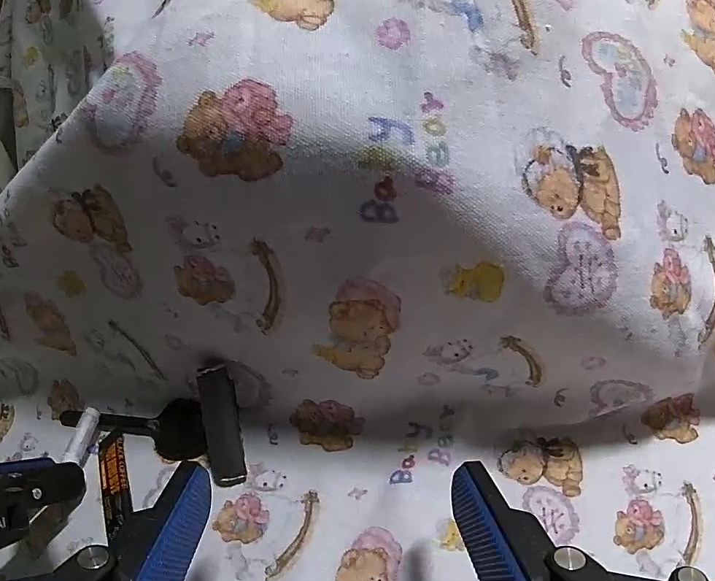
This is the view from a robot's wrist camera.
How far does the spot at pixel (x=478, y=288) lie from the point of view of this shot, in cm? Maybe 13.2 cm.
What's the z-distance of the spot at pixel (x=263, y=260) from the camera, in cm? 14.2 cm, roughly.
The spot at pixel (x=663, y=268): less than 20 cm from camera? yes
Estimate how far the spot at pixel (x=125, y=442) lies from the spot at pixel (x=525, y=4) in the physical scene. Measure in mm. Close to 261 mm.
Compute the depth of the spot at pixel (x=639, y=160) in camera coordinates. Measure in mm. Somewhere near 125 mm.
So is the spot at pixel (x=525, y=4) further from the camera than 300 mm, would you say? no
